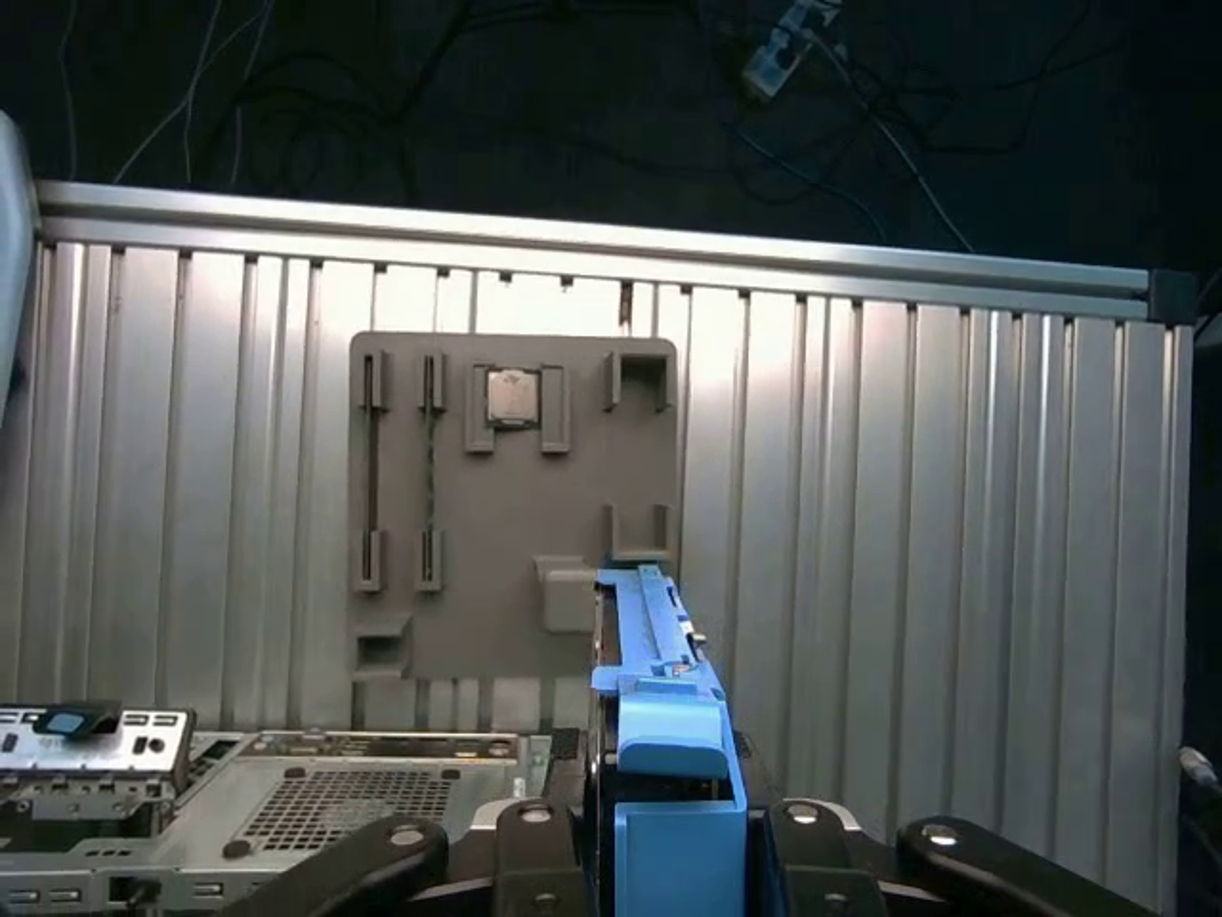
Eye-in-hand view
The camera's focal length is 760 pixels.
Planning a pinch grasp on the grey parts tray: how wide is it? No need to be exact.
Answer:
Probably around 20 centimeters.
